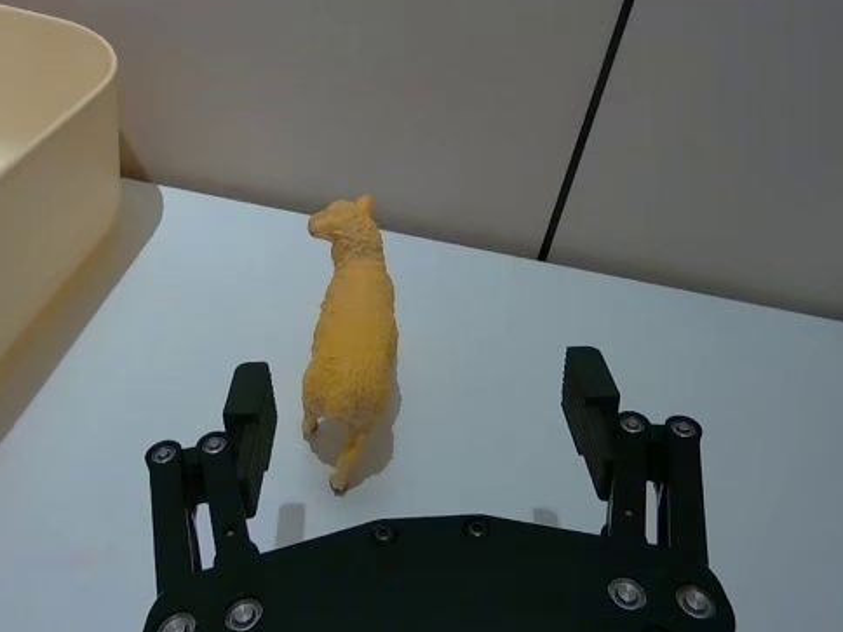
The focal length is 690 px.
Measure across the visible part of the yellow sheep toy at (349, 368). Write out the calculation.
Physical size ~ 10.3 cm
Edges: (345, 490), (355, 201)
Apparent size = sqrt((355 - 345)**2 + (490 - 201)**2) = 289 px
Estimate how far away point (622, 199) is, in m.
0.345
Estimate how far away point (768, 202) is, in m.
0.339
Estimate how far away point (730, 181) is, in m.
0.334
